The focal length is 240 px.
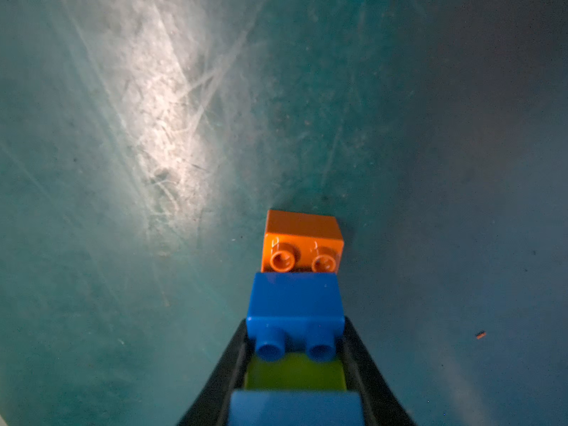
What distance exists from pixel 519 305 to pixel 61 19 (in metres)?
0.243

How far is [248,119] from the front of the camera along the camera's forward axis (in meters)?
0.094

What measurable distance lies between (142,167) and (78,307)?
0.090 meters

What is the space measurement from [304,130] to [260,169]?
0.078ft

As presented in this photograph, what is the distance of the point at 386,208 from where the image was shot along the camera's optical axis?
11.0 centimetres

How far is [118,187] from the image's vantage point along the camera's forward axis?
105 millimetres

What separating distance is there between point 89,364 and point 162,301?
7.1 cm

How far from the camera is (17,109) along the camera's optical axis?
0.092 m

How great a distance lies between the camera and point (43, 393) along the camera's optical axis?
0.531 ft

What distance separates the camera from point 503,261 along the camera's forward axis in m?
0.122

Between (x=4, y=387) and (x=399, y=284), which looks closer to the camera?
(x=399, y=284)

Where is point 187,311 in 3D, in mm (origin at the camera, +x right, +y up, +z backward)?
(-53, -51, -134)

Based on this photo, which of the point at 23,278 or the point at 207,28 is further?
the point at 23,278

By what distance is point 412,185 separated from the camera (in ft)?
0.345

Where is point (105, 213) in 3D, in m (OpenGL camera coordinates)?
(-0.081, 0.000, -0.110)

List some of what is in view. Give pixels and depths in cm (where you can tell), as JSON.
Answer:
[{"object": "lime green brick", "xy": [296, 372]}, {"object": "green mat", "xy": [78, 258], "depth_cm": 11.9}, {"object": "lego stem", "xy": [296, 290]}]

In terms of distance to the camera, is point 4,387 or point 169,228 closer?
point 169,228

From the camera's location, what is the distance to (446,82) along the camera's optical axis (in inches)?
3.48
